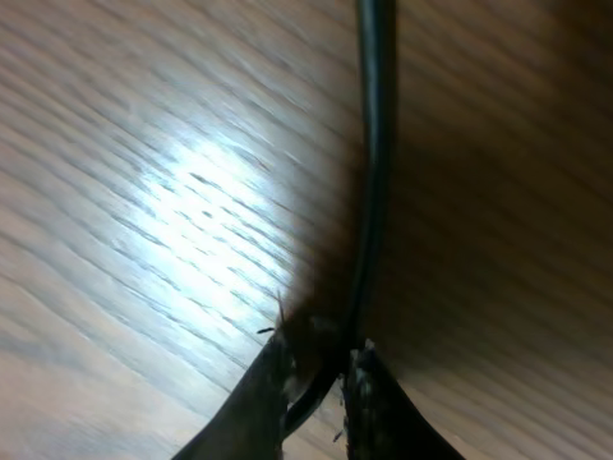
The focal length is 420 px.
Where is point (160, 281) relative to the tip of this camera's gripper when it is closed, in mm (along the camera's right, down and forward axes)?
(-34, -22, 1)

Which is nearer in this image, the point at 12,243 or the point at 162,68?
the point at 162,68

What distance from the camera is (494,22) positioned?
67mm

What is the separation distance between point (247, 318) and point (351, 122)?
0.165ft

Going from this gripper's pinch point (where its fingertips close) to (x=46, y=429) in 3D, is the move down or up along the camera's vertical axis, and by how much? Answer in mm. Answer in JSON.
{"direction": "down", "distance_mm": 24}

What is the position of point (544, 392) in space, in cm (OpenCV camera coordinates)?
(5.4, 3.7, 9.3)

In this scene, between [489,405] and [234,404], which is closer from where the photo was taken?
[234,404]

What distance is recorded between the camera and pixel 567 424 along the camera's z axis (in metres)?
0.096

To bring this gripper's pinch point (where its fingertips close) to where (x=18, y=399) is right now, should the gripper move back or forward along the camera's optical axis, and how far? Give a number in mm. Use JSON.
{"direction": "forward", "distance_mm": 23}

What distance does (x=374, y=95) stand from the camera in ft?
0.243

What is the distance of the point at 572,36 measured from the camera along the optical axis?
0.218 feet

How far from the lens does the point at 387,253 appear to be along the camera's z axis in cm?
8.5

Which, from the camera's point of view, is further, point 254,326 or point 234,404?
point 254,326

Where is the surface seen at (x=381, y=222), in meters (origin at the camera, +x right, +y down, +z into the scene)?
(0.015, -0.001, 0.083)

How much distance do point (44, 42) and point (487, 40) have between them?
3.19 inches

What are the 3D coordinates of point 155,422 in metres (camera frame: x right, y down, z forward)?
(-0.042, 0.053, 0.114)

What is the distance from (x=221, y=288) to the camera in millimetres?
94

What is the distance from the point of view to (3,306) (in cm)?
10.5

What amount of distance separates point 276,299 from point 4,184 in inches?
2.58

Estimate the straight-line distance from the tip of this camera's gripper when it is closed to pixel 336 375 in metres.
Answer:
0.007

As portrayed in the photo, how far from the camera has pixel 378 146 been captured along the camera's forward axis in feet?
0.253

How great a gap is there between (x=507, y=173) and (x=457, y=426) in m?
0.063

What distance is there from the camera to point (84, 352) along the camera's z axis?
10.8cm

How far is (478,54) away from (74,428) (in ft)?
0.456

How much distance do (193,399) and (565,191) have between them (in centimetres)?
9.9
